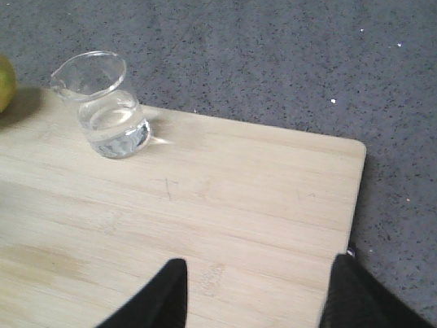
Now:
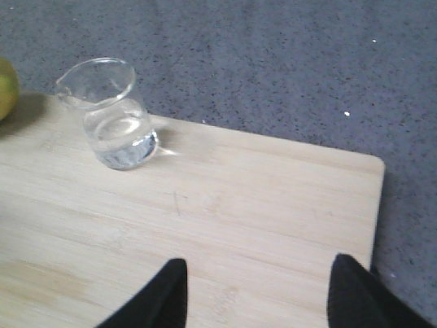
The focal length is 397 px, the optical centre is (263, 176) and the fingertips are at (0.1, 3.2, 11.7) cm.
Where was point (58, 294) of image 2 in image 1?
[56, 274]
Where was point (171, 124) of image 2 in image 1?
[163, 114]
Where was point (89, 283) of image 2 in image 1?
[85, 264]
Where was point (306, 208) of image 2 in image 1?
[290, 190]
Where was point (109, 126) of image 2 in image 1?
[103, 117]
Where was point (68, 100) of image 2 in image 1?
[63, 92]
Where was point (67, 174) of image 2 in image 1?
[63, 163]
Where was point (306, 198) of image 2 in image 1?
[291, 181]
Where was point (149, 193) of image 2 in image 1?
[141, 179]
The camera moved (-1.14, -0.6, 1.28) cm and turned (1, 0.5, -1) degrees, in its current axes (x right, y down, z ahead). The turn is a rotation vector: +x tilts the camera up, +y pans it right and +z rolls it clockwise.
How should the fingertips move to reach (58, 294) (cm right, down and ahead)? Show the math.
In image 1: (56, 274)
Lens distortion: small
With the camera's turn undone = (56, 274) rotated by (-1, -0.5, 1) degrees = (49, 278)
Shift in y = 278 - 294 = -16 px
Pixels from centre = 278 - 176 = 102 px
Depth = (focal length · move down - pixels from centre · move ahead) / shift = (397 · (-0.6) - 102 · 1.28) / (-16) = (-238.2 - 130.56) / (-16) = -368.76 / (-16) = 23.0 cm
Right of the camera ≈ -11.6 cm
Down from the camera ≈ 6.8 cm
From the fingertips = (right, down, depth) - fingertips = (-11.6, 6.8, 23.0) - (0.1, 3.2, 11.7) = (-11.7, 3.6, 11.3) cm
Would closing now pinch that exact spot? no
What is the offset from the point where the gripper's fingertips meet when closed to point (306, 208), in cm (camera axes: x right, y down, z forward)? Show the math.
In image 1: (290, 190)
Lens distortion: small
With the camera's turn undone = (290, 190) rotated by (-1, -0.5, 1) degrees = (286, 197)
Shift in x = 286 - 306 = -20 px
Pixels from centre = 286 - 263 = 23 px
Depth = (focal length · move right - pixels from centre · move ahead) / shift = (397 · (-1.14) - 23 · 1.28) / (-20) = (-452.58 - 29.44) / (-20) = -482.02 / (-20) = 24.1 cm
Right of the camera = (x - centre x) · depth / focal length = (306 - 263) · 24.1 / 397 = 2.6 cm
Down from the camera = (y - centre y) · depth / focal length = (208 - 176) · 24.1 / 397 = 1.9 cm
From the fingertips = (right, down, depth) - fingertips = (2.6, 1.9, 24.1) - (0.1, 3.2, 11.7) = (2.5, -1.3, 12.4) cm
Would closing now pinch that exact spot? no
